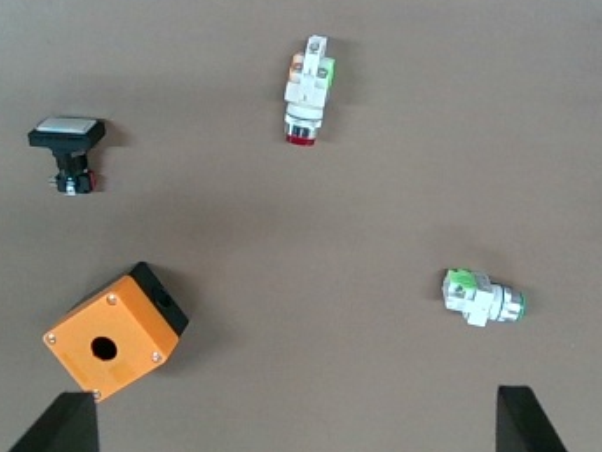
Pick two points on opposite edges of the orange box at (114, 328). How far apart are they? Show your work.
Physical size: about 7.5 cm
Edge pixels: (91, 297), (147, 372)
Size in the image = sqrt((147 - 91)^2 + (372 - 297)^2) = 94 px
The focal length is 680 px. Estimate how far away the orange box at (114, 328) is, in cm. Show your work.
Distance from the camera = focal length * physical size / size in the image = 680 * 7.5 / 94 = 54.3 cm
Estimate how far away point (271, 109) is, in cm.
54.0
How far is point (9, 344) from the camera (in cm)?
61.1
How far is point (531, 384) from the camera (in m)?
0.583
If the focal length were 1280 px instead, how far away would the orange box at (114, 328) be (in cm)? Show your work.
Distance from the camera = focal length * physical size / size in the image = 1280 * 7.5 / 94 = 102.1 cm
